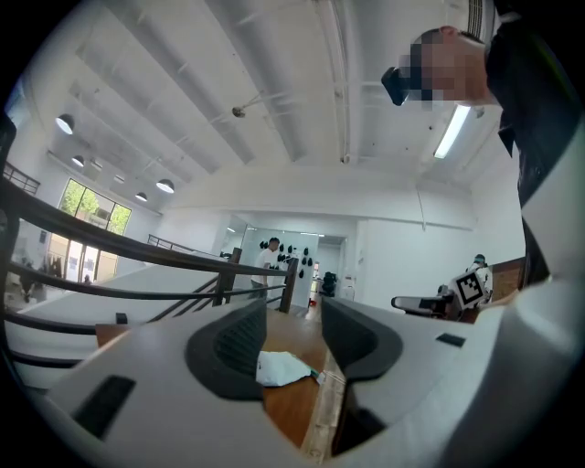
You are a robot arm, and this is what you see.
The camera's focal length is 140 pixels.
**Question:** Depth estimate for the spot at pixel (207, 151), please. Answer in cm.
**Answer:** The camera is 316.5 cm from the spot at pixel (207, 151).

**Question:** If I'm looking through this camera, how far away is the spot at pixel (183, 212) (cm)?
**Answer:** The camera is 408.8 cm from the spot at pixel (183, 212).

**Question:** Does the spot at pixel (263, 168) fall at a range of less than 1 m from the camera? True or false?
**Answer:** false

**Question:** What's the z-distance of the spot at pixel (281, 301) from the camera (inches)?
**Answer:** Roughly 80.4 in from the viewpoint.

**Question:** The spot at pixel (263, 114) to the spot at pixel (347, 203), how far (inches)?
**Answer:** About 86.1 in.

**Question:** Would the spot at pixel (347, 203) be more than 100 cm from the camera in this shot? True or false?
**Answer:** true

